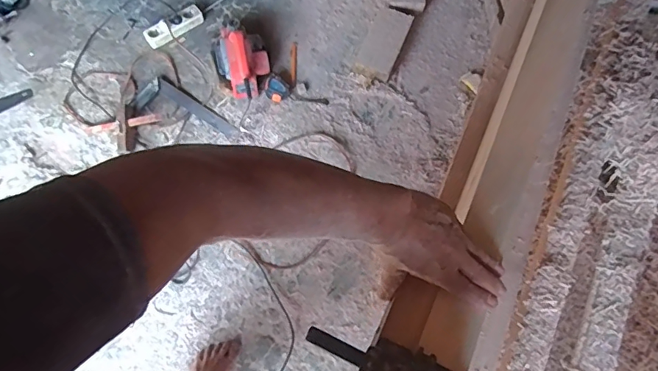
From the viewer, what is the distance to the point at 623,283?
762 mm

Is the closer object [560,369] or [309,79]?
[560,369]

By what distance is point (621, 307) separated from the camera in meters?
0.75

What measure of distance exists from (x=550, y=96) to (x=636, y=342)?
0.69 m

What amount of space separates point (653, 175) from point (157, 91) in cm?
129.9

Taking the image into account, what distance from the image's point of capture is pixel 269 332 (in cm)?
127.3

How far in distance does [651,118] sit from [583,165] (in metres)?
0.14

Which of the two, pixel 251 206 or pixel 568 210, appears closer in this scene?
pixel 251 206

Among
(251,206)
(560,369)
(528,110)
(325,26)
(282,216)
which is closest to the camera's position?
(251,206)

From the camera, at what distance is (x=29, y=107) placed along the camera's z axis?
4.681 ft

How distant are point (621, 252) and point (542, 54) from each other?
0.36 meters

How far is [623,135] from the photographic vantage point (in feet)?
2.68

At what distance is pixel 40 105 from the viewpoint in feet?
4.67

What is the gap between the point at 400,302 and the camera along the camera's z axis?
535mm

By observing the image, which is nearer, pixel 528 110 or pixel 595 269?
pixel 528 110

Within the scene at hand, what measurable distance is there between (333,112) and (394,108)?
0.20m

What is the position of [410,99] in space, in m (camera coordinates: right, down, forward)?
(0.260, -0.277, 1.537)

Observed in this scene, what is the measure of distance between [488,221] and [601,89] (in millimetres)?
459

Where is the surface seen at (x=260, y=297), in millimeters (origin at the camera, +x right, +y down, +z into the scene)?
(-189, 303, 1301)

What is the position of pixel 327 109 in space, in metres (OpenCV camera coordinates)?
(-0.008, -0.244, 1.513)

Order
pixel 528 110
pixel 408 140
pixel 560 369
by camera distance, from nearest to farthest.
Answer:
pixel 528 110 → pixel 560 369 → pixel 408 140

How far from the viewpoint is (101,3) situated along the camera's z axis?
1.63 m

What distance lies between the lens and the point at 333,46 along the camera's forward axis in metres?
1.59
